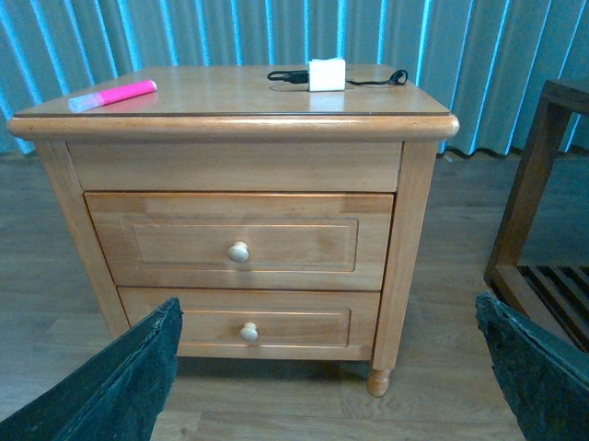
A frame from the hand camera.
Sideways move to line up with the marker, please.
left: 22.4 cm

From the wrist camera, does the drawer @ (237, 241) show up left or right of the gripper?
left

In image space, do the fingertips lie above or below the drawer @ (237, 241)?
below

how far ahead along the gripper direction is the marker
37.3 cm

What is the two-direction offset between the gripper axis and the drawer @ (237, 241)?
left: 8.2 cm, then down: 18.2 cm

